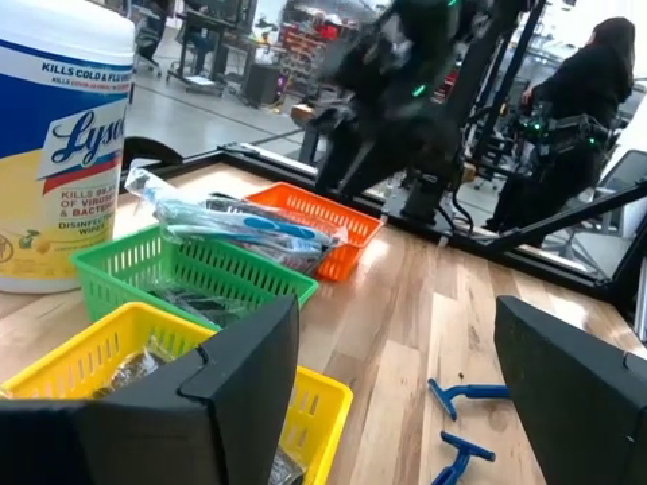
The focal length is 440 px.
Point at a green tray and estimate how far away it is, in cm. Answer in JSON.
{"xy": [210, 267], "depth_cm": 40.2}
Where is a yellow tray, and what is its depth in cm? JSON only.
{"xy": [72, 371], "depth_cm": 23.6}
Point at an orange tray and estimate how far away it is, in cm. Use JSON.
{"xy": [282, 196], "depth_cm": 61.2}
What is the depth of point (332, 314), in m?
0.45
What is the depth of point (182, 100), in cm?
377.5
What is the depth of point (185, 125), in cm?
303.7
